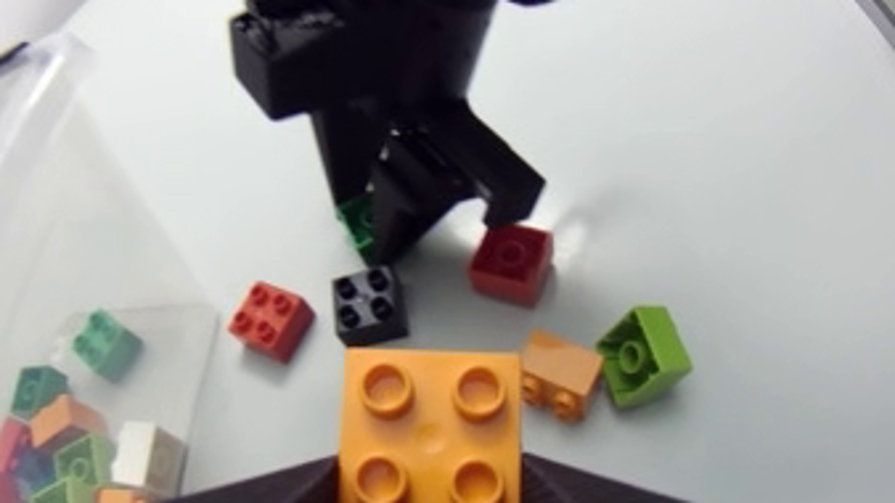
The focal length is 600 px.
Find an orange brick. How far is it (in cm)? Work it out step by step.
Location: (430, 438)
Edge pixels: (340, 436), (520, 441)
Apparent size = √((520 − 340)² + (441 − 436)²) = 180 px
Physical size ≈ 2.9 cm
Depth = focal length × physical size ÷ apparent size = 600 × 2.9 ÷ 180 = 9.7 cm
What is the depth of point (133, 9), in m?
0.583
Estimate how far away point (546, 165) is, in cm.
32.4
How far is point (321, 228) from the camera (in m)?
0.340
